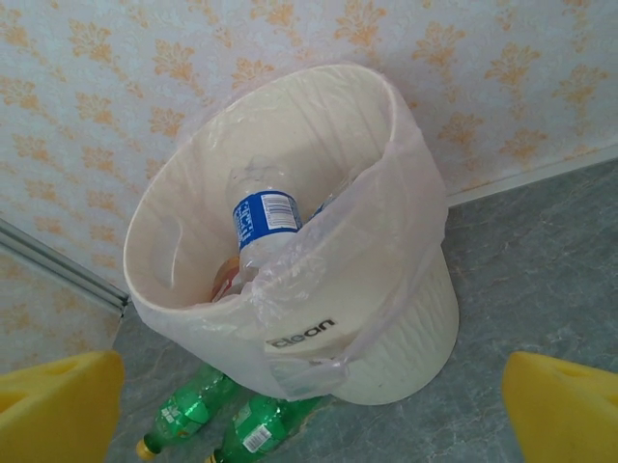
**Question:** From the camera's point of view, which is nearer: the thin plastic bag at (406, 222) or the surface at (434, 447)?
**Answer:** thin plastic bag at (406, 222)

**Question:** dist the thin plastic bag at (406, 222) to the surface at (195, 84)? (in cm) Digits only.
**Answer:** 37.8

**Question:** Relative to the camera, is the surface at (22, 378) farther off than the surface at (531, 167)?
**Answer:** no

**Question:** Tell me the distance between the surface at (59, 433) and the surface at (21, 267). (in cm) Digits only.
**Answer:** 81.6

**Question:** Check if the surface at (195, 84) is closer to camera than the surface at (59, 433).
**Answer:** no

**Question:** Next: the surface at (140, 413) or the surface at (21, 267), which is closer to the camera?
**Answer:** surface at (140, 413)

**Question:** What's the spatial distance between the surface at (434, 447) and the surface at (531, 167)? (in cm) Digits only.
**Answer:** 40.1

